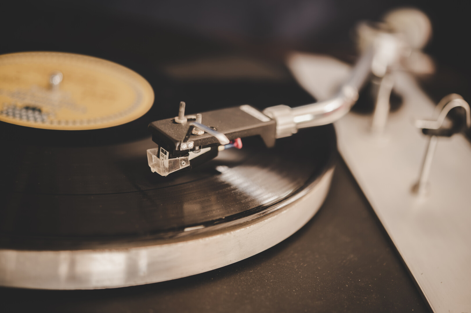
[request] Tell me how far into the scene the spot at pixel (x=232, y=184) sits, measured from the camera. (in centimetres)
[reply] 32.9 cm.
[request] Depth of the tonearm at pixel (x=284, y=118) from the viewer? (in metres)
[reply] 0.344 m.
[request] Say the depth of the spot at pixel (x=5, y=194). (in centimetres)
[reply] 30.1 cm.
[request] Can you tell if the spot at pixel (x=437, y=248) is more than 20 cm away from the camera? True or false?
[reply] True.
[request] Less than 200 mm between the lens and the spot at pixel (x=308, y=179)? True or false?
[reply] False.
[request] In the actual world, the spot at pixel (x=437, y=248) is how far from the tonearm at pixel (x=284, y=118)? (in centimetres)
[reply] 11.6 cm.
